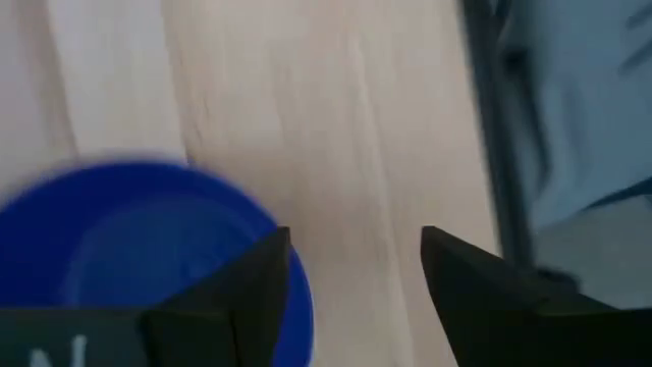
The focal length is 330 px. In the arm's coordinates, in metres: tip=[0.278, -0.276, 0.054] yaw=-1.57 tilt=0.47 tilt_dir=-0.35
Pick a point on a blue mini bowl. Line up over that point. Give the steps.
Blue mini bowl: at (123, 229)
Where the gripper would land: (328, 234)
Gap right in the picture ~ -0.095 m
Gap up in the picture ~ 0.003 m
Picture right, in the arm's axes = (cos(yaw), sin(yaw)) = (cos(-1.57), sin(-1.57)) = (0.001, -1.000)
Picture up, in the arm's axes = (-sin(yaw), cos(yaw)) = (1.000, 0.001)
Move = gap right * picture right + gap up * picture up = -0.095 * (0.001, -1.000) + 0.003 * (1.000, 0.001) = (0.003, 0.095) m
Goal = tip + move = (0.278, -0.276) + (0.003, 0.095) = (0.281, -0.181) m
Length of the move = sqrt(0.003**2 + 0.095**2) = 0.095 m
Lined up already (within 0.02 m)? 0.095 >= 0.02, so no
